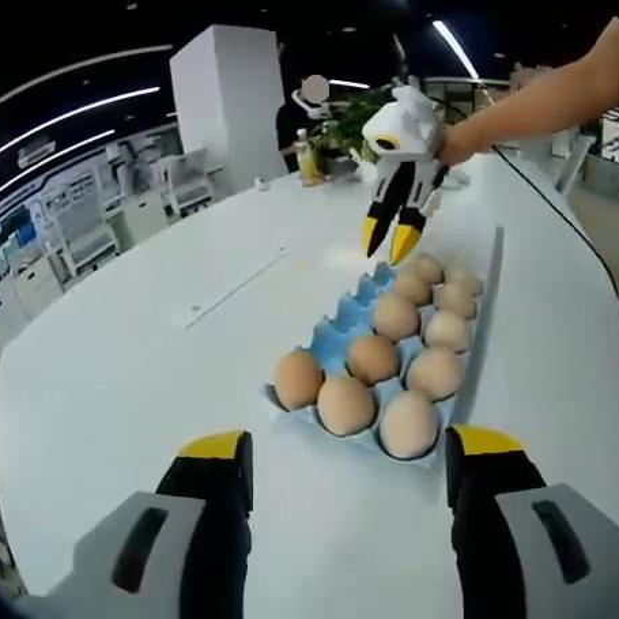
Suppose the smooth tan egg at (297, 370) and the pale egg at (436, 370) swapped spots. In the image, which side of the pale egg at (436, 370) would the smooth tan egg at (297, 370) then be on: right or left? right
Which way, left or right, would the pale egg at (436, 370) travel in the picture if someone kicked it straight away from the smooth tan egg at (297, 370)? right
